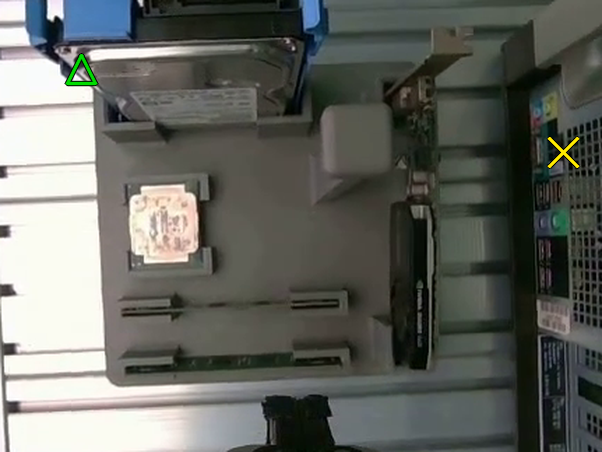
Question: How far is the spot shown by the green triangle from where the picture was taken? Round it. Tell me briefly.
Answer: The spot shown by the green triangle sits about 9 inches away.

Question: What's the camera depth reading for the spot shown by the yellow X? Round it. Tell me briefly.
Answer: Estimated at 13 inches.

